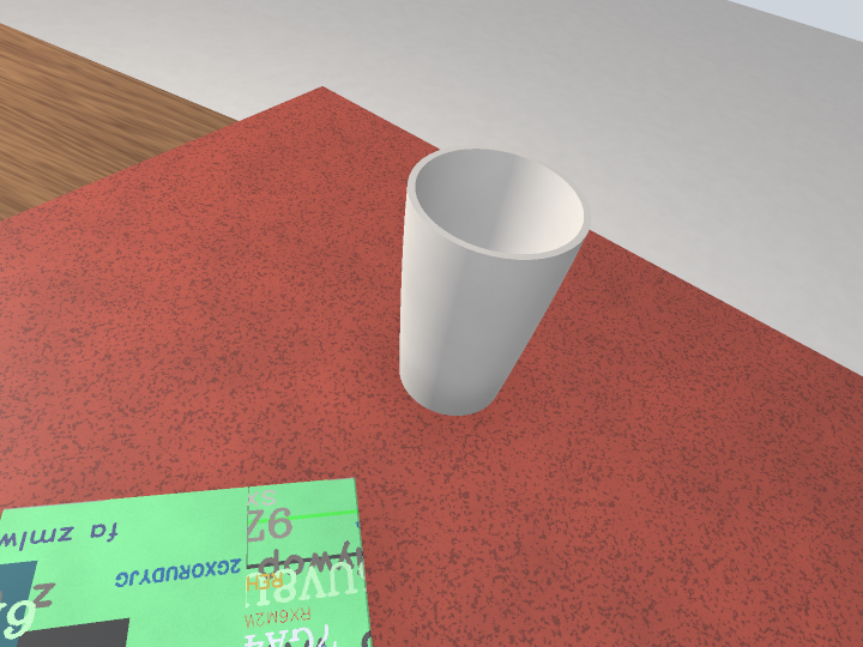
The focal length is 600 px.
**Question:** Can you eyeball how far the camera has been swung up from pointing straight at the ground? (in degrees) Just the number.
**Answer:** 43

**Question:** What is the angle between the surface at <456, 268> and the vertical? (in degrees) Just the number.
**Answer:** 3

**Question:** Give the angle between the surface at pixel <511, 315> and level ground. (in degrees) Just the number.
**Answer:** 86

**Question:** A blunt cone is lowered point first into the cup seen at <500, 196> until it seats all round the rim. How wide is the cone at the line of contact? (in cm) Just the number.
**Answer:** 7.8

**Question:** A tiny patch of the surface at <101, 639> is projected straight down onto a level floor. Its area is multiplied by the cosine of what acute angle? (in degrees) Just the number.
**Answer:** 0

